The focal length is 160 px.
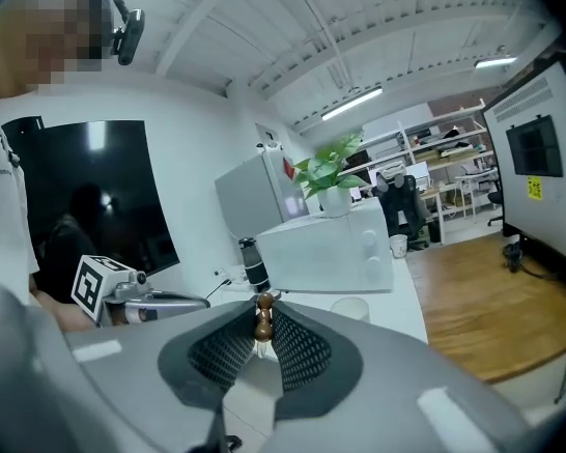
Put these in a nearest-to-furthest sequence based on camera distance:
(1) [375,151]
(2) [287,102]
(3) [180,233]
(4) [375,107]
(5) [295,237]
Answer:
(5) [295,237] < (3) [180,233] < (2) [287,102] < (4) [375,107] < (1) [375,151]

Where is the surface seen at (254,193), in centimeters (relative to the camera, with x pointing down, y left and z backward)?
(-23.5, 19.9, -107.6)

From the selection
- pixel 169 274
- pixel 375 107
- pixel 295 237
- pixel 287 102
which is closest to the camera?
pixel 295 237

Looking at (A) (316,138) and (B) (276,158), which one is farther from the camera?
(A) (316,138)

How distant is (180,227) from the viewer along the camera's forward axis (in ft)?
3.137

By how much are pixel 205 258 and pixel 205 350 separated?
1.168 m

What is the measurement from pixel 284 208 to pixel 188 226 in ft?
2.286

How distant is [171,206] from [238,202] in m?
0.493

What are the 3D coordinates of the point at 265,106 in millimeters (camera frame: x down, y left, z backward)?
(-1833, 223, -2038)

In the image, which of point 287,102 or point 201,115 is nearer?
point 201,115

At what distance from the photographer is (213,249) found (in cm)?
113.8

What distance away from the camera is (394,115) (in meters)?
2.991

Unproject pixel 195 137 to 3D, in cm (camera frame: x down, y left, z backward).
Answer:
(-80.6, 76.5, -116.0)

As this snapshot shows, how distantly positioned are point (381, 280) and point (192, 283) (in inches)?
42.68

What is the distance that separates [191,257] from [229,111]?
1.752 m

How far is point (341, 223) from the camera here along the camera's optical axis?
44.0cm

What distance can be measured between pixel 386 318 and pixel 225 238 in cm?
119.2

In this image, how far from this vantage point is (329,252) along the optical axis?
18.94 inches

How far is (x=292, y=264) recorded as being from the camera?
1.857 ft

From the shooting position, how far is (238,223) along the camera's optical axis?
3.948 feet

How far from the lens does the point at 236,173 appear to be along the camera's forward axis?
43.40 inches

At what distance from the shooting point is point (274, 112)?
2.199 meters

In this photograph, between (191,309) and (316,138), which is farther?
(316,138)
